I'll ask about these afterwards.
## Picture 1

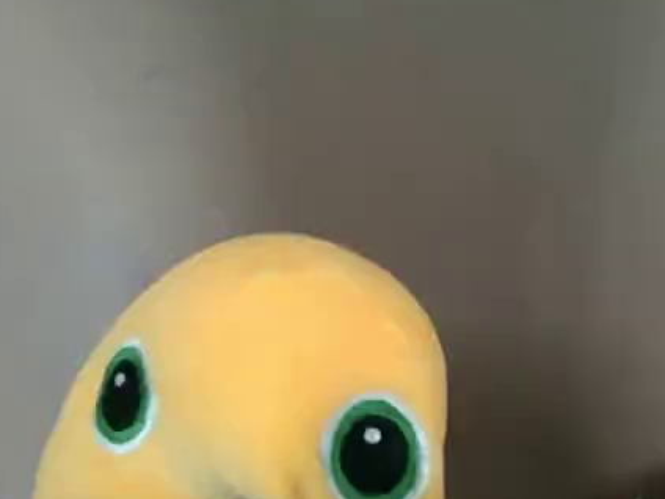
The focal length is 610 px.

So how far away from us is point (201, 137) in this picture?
approx. 27.8 cm
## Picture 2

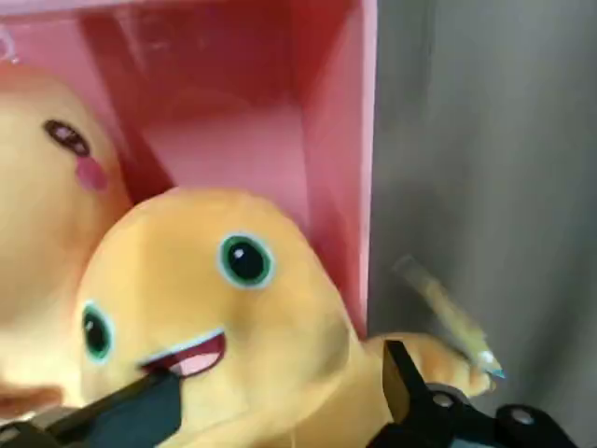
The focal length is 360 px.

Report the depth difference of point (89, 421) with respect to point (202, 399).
approx. -3.5 cm
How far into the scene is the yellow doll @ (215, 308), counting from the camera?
approx. 12.4 cm
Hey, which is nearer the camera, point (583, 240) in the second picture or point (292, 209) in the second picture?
point (292, 209) in the second picture
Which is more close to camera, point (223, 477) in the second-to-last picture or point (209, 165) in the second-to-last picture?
point (223, 477) in the second-to-last picture
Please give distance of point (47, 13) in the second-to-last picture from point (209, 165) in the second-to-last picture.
approx. 8.6 cm
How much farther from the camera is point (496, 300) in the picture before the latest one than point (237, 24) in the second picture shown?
9.8 cm
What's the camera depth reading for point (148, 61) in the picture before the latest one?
approx. 27.1 cm
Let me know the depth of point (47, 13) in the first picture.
approx. 26.8 cm
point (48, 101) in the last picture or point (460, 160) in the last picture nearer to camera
point (48, 101) in the last picture
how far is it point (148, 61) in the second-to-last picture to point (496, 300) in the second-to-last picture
approx. 18.8 cm
